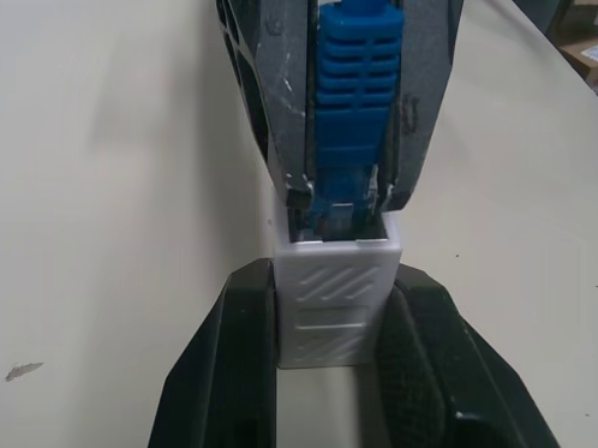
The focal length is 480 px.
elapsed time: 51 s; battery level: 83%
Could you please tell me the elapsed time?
It is 51 s.

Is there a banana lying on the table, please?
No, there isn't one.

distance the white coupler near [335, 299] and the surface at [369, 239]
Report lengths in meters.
0.012 meters

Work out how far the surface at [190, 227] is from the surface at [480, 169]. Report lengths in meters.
0.085 meters

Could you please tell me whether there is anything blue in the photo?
Yes, there is a blue ribbed part near the top.

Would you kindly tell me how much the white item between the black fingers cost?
Sorry, the photo can't show that.

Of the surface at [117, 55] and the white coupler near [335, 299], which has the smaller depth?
the white coupler near [335, 299]

